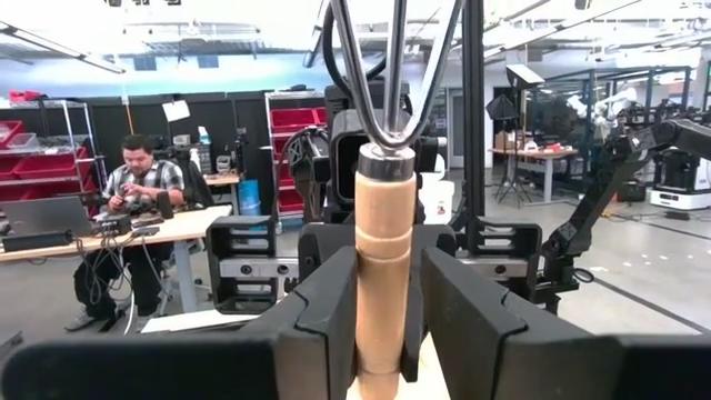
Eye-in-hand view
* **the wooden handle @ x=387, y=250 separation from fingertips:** 9 mm
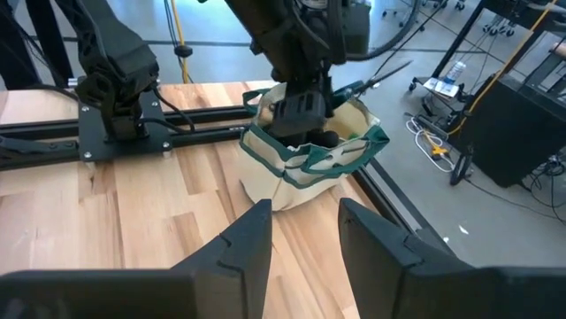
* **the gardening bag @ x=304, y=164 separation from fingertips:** 238 mm
